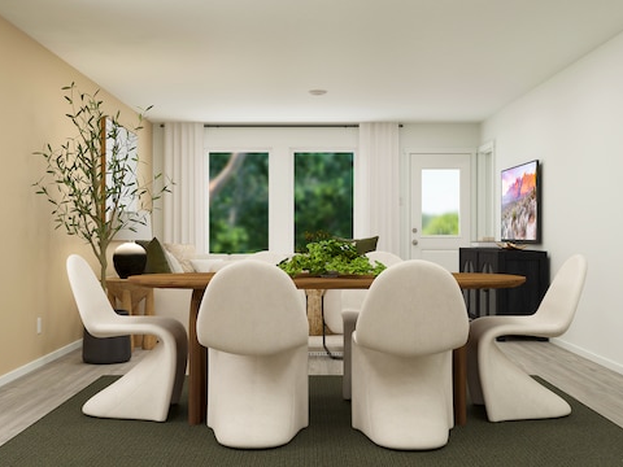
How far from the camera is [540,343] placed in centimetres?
599

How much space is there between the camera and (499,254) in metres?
6.09

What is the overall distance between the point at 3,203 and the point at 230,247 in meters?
6.72

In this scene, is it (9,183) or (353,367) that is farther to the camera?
(9,183)

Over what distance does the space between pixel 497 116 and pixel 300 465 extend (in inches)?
238

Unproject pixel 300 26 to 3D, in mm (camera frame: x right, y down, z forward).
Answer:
(-77, -1440, 4613)

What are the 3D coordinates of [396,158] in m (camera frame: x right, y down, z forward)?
(1.09, -0.96, 8.52)

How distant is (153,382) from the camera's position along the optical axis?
133 inches

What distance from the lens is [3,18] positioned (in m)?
4.41

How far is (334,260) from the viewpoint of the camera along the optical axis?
3.45m

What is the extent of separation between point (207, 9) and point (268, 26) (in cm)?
50

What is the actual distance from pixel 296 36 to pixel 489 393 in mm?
2884

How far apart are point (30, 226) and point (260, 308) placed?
2.74 metres

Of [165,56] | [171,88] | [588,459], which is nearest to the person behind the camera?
[588,459]

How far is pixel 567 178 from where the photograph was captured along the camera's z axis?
5.68 meters

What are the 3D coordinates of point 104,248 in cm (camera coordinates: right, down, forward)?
(-164, 12, 526)

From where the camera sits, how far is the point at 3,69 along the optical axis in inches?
174

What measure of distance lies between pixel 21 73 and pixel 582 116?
14.2ft

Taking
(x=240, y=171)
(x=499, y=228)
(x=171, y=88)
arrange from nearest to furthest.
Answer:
(x=171, y=88) → (x=499, y=228) → (x=240, y=171)

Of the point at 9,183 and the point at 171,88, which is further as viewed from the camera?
the point at 171,88

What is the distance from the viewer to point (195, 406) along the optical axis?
10.8 ft

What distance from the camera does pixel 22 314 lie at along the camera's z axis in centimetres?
466

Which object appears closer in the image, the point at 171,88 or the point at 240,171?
the point at 171,88
